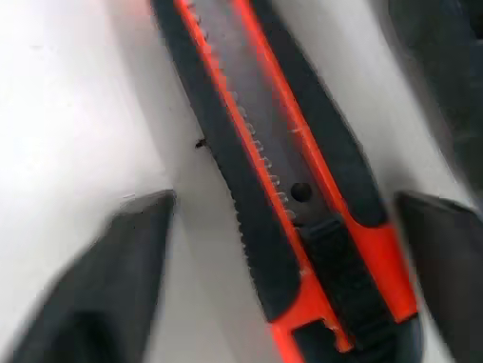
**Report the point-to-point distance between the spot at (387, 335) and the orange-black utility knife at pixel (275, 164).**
4.9 cm

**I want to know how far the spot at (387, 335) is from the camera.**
8.8 cm

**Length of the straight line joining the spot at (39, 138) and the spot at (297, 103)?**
7.0 cm

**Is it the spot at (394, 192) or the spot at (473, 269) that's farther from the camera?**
the spot at (394, 192)

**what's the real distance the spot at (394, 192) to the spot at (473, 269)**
3.8 cm

